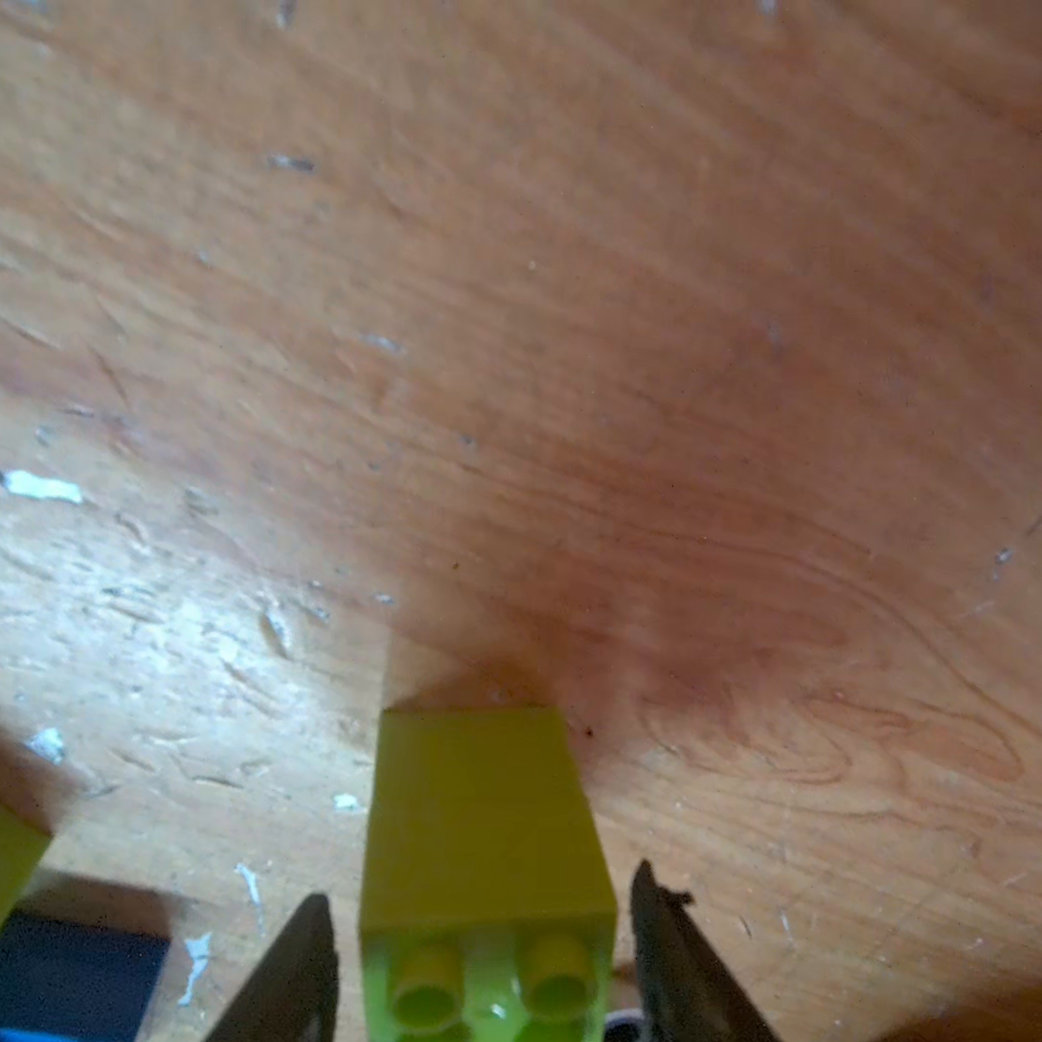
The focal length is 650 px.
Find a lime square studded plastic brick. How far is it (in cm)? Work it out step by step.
Pixel: (488, 874)
Edge pixels: (360, 910), (616, 906)
Size in the image = sqrt((616 - 360)**2 + (910 - 906)**2) = 256 px
True size ~ 3.2 cm
Distance = focal length * true size / size in the image = 650 * 3.2 / 256 = 8.1 cm
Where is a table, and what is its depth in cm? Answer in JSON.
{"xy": [881, 398], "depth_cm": 9.6}
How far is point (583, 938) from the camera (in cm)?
8.0
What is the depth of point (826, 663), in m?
0.114
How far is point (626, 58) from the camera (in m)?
0.077
